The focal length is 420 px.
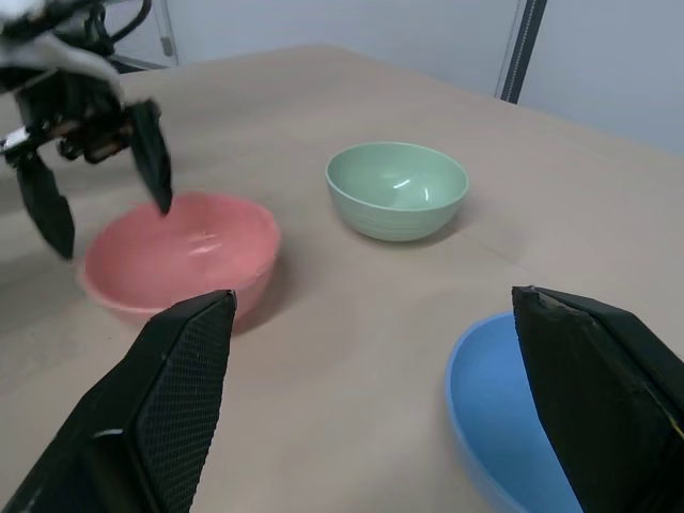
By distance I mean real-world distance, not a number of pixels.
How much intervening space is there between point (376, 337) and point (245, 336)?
0.301 ft

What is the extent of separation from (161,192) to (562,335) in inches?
9.98

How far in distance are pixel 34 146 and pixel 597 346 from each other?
0.312 metres

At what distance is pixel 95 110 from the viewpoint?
0.261 meters

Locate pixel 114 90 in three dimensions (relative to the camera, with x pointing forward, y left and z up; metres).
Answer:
(0.265, 0.141, 0.106)

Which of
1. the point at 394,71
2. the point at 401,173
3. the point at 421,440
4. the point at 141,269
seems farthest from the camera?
the point at 394,71

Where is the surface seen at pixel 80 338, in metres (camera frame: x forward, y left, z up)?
(0.288, 0.176, -0.057)

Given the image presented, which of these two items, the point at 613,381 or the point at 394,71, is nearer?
the point at 613,381

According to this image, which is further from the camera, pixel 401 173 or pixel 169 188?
pixel 401 173

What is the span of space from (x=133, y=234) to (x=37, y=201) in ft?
0.204

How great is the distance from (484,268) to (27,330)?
354mm

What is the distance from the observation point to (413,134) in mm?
585

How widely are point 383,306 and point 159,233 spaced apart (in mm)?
181

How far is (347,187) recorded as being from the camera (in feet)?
1.338

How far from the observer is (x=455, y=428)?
0.183 meters

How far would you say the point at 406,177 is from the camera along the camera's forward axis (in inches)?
17.43

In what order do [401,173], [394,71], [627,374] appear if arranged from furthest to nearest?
[394,71] → [401,173] → [627,374]

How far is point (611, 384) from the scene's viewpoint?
0.210ft

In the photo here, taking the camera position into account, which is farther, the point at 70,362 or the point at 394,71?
the point at 394,71

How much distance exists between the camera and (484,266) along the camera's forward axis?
14.34 inches

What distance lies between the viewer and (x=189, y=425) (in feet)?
0.235

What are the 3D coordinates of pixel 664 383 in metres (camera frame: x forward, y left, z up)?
(0.059, -0.047, -0.018)

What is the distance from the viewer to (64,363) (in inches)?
10.74
